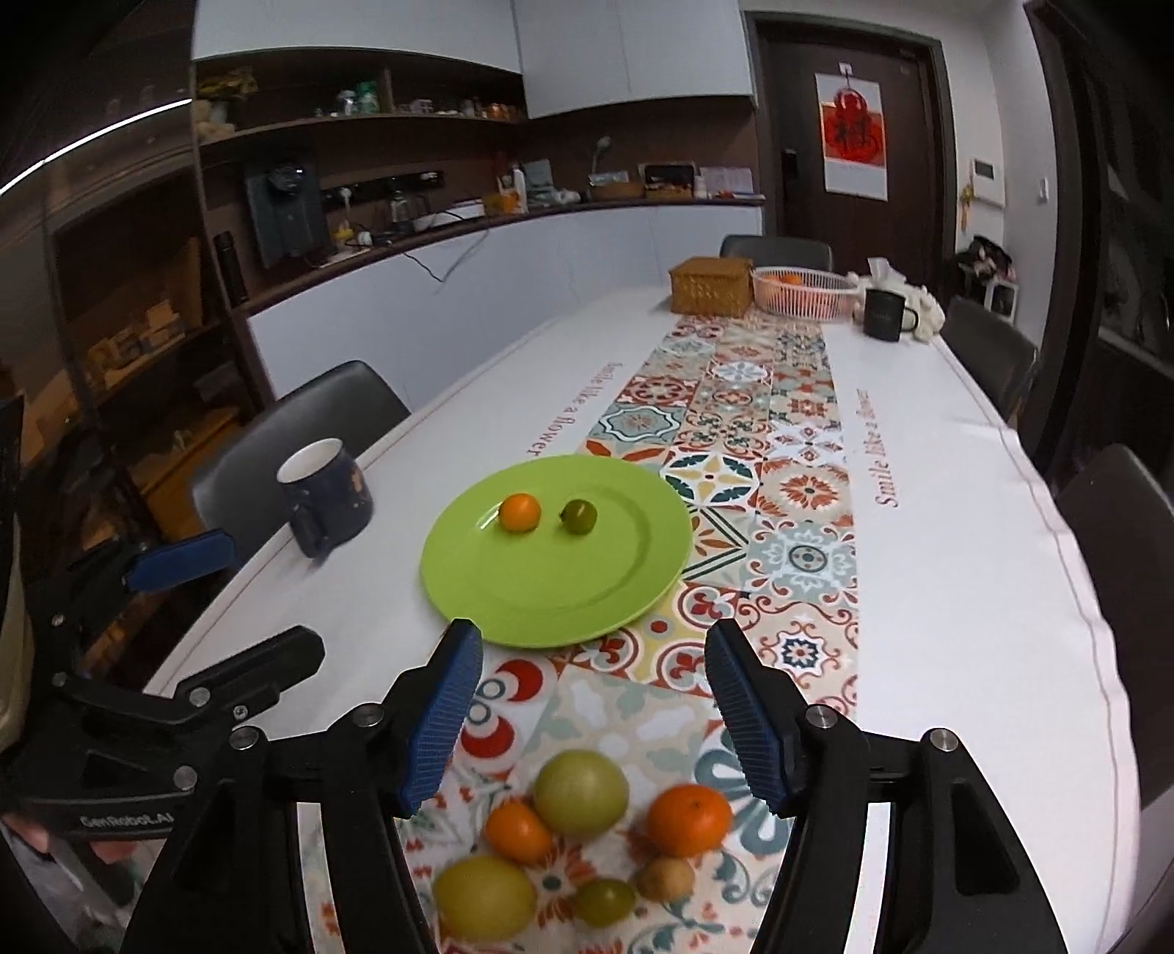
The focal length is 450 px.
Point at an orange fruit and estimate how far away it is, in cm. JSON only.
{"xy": [690, 820], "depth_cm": 16.9}
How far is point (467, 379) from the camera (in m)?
0.721
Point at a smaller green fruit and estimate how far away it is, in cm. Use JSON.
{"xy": [580, 514], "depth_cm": 36.5}
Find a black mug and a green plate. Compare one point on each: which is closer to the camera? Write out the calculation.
Black mug: at (328, 498), depth ≈ 37.8 cm
Green plate: at (544, 588), depth ≈ 33.4 cm
Depths: 33.4 < 37.8
Closer: green plate
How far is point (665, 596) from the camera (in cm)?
32.0
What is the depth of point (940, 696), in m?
0.213
